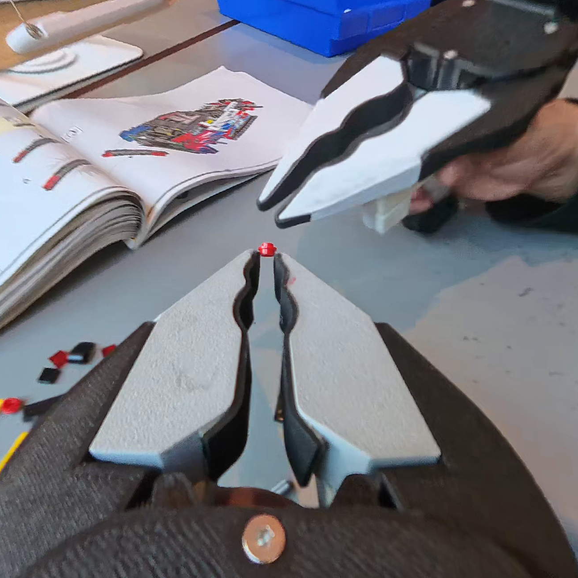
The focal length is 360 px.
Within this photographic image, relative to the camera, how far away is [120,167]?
26.5 centimetres

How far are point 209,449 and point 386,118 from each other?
176 mm

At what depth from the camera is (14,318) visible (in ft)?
0.670

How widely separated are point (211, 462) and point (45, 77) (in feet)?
1.719

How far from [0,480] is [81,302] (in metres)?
0.180

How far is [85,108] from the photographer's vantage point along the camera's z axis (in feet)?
1.044

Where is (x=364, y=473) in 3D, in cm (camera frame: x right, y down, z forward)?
(1.3, 3.2, 6.4)

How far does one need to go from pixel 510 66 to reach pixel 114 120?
0.299 meters

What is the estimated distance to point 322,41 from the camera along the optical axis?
49.2 centimetres

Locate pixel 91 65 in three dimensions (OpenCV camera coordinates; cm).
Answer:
(-25.2, -28.4, 43.9)

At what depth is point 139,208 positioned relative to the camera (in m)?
0.232

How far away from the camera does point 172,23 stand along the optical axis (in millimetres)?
571

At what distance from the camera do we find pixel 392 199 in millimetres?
182

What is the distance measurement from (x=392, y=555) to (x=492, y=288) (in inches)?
9.29

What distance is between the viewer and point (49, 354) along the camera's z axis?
192mm

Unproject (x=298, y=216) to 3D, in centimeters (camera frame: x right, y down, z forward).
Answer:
(0.3, -3.2, 15.9)

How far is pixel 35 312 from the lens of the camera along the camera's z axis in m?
0.208
